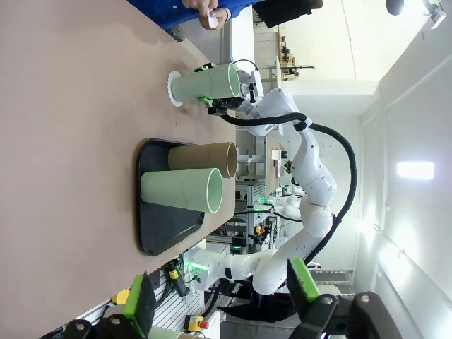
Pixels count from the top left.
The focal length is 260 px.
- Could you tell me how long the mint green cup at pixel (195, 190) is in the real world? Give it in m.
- Maybe 0.162 m.
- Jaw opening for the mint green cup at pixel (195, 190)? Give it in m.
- 0.067 m or so.
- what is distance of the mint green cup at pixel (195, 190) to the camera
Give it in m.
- The depth is 0.435 m.
